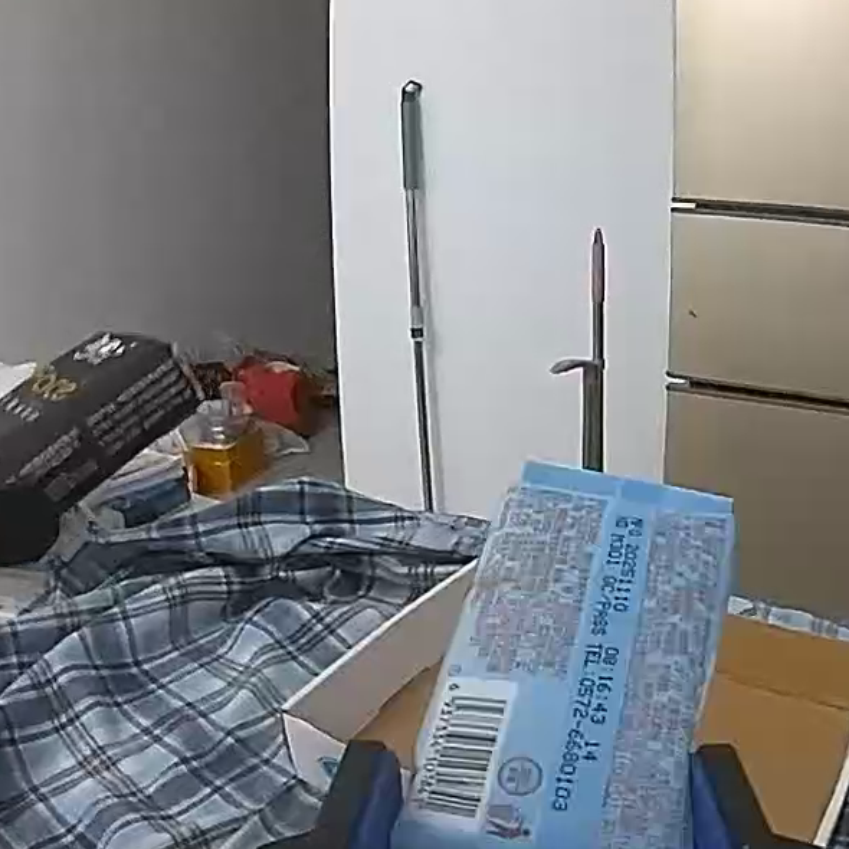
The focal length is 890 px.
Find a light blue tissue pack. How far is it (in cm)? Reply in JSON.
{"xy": [544, 820], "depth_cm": 11.6}
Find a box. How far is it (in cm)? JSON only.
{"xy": [104, 399], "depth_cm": 19.9}
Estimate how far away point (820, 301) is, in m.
1.098
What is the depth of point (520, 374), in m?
1.920
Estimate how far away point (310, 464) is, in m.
3.033
